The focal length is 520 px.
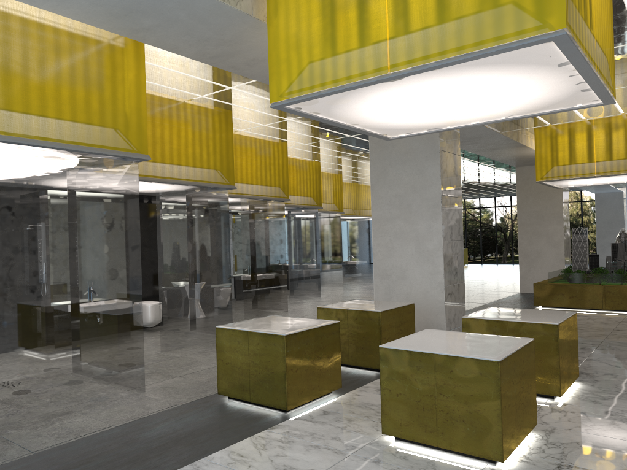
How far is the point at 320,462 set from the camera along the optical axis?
5.88 m

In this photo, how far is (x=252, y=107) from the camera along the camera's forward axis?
13.5 metres

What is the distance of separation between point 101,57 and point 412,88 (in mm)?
4556

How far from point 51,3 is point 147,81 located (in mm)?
4953

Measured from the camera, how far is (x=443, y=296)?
12497 millimetres

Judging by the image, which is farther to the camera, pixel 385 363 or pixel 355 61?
pixel 385 363

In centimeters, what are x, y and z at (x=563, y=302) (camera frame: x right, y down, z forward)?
(772, 216, 1911)

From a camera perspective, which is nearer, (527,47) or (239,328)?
(527,47)

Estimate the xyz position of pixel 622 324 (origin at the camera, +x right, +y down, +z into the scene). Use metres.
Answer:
(7.94, 2.39, 16.24)

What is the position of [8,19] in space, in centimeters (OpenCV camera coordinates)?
(-398, -289, 629)

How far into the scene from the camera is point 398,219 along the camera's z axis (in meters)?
13.0

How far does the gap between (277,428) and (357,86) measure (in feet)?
14.2

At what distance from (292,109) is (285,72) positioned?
1.71 feet

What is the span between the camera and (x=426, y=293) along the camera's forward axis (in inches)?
499

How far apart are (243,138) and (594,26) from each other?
11.2 meters

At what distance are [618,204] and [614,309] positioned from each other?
1119 inches

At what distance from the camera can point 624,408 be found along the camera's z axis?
27.6 feet

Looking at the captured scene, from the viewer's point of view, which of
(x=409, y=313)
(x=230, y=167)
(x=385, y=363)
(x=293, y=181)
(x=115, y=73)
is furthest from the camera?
(x=293, y=181)

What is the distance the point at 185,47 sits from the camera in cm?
760

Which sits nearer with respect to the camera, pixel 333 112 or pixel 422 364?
pixel 422 364

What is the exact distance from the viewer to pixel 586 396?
8.95m

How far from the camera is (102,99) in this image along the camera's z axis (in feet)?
24.9

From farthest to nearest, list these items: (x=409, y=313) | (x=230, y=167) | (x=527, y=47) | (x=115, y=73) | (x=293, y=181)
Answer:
(x=293, y=181) > (x=230, y=167) > (x=409, y=313) > (x=115, y=73) > (x=527, y=47)
